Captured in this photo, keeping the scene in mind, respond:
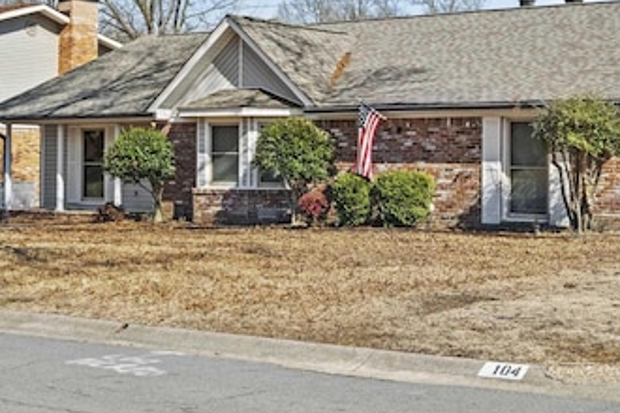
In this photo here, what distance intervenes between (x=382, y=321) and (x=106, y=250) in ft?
29.1

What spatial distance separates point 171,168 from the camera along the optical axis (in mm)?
28007

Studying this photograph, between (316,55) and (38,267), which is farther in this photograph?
(316,55)

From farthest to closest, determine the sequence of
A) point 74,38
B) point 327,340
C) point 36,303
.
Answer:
point 74,38 > point 36,303 > point 327,340

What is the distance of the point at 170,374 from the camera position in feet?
32.1

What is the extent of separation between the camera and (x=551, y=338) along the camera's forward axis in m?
10.9

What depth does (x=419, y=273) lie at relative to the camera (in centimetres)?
1626

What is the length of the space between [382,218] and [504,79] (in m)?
3.89

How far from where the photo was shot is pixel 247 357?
10818 millimetres

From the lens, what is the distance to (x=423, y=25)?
1199 inches

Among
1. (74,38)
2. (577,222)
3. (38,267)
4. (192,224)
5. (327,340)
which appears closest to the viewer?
(327,340)

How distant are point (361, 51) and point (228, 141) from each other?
13.6 ft

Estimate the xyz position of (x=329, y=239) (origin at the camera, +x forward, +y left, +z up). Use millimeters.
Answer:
(21901, -358, -590)

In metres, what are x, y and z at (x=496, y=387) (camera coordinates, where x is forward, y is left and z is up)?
(9.29, -1.43, -1.38)

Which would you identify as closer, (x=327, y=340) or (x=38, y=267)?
(x=327, y=340)

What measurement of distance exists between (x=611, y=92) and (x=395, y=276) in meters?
9.08

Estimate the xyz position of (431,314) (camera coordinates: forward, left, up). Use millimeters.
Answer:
(12462, -1245, -1108)

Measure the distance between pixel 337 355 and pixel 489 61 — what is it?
17163 mm

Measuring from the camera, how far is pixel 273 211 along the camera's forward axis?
27281mm

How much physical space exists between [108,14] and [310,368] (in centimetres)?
4542

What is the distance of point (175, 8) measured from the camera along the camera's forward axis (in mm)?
52970

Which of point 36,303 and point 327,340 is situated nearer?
point 327,340

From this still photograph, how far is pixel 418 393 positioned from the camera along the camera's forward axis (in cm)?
903
